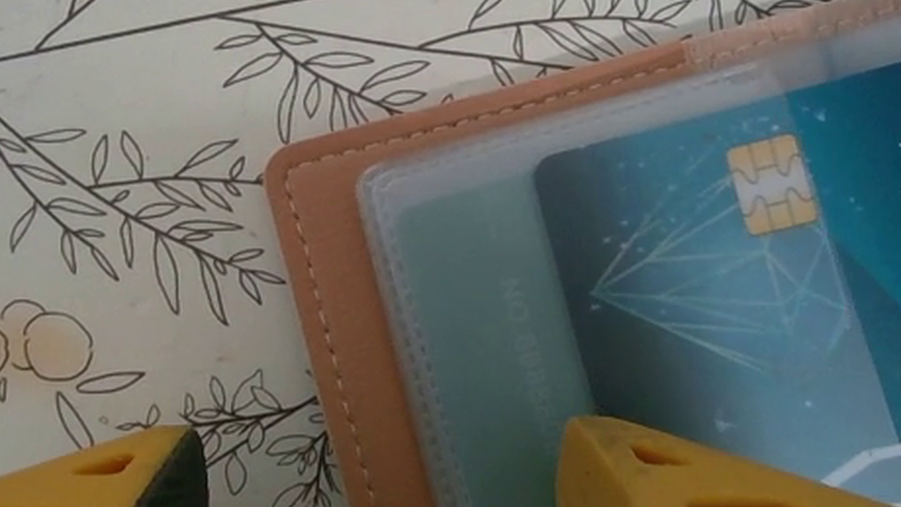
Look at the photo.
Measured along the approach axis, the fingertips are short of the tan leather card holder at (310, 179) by 0.9 in.
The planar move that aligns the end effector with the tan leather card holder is 0.4 in to the left and 1.1 in up.
